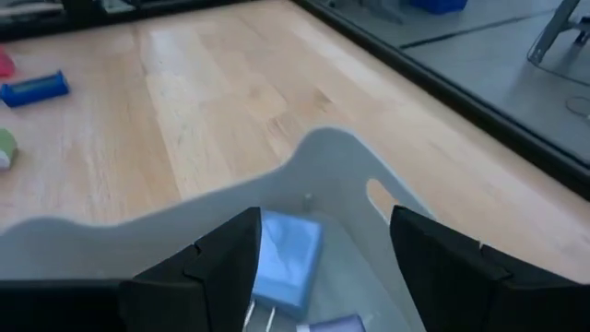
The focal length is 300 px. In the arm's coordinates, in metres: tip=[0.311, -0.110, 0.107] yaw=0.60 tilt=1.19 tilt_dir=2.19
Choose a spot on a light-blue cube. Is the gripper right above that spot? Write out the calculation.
Light-blue cube: at (288, 256)
Going straight down, the gripper lands at: (320, 328)
Gap right in the image: about -0.018 m
Gap up in the image: about 0.029 m
Image right, in the arm's axes = (cos(yaw), sin(yaw)) = (cos(0.60), sin(0.60)) = (0.825, 0.565)
Image up, in the arm's axes = (-sin(yaw), cos(yaw)) = (-0.565, 0.825)
Move = gap right * image right + gap up * image up = -0.018 * (0.825, 0.565) + 0.029 * (-0.565, 0.825) = (-0.031, 0.014) m
New position = tip + move = (0.311, -0.110) + (-0.031, 0.014) = (0.280, -0.096) m
Length of the move = sqrt((-0.031)^2 + 0.014^2) = 0.034 m
Lined up (within 0.02 m)? 0.034 >= 0.02, so no
